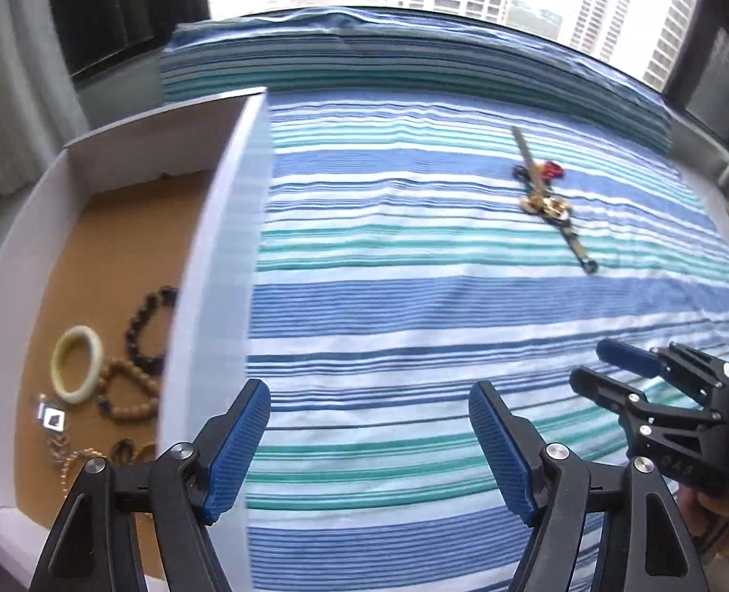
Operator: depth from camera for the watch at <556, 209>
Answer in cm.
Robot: 33.4 centimetres
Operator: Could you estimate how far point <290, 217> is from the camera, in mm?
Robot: 318 millimetres
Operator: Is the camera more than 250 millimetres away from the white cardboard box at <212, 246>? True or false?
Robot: false
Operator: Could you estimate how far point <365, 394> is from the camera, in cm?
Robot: 23.2 centimetres
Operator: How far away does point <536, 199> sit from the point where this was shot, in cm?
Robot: 34.2 centimetres
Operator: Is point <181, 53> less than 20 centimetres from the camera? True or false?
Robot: false
